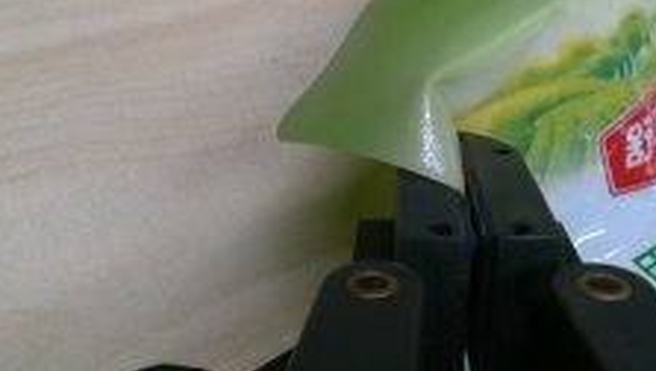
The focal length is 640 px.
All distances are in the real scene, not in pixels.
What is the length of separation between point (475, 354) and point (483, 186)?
0.024 m

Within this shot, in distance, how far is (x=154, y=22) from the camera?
13.9cm

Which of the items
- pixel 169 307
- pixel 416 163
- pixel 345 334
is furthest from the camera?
pixel 169 307

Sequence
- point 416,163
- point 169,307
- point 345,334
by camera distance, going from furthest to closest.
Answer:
point 169,307, point 416,163, point 345,334

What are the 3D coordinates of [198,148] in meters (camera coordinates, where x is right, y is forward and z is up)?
(-0.025, 0.131, 0.007)

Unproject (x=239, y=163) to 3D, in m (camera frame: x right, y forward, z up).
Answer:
(-0.017, 0.131, 0.004)

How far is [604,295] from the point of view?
7.0 centimetres

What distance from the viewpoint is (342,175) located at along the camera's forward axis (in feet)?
0.439

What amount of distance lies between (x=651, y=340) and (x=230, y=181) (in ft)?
0.284

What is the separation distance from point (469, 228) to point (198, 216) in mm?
58

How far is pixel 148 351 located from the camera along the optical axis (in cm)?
11.6

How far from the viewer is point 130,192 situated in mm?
125

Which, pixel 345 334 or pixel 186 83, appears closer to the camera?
pixel 345 334

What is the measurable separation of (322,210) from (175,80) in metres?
0.040

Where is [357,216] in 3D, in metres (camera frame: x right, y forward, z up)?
(0.006, 0.131, -0.006)

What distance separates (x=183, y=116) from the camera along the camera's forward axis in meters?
0.133

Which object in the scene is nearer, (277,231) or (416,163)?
(416,163)

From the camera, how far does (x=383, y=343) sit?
6.6 cm

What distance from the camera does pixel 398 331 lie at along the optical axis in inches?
2.66

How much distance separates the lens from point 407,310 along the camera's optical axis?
0.234 feet

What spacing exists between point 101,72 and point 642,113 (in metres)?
0.118

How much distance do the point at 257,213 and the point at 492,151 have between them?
0.161 ft

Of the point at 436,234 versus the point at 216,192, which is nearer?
the point at 436,234
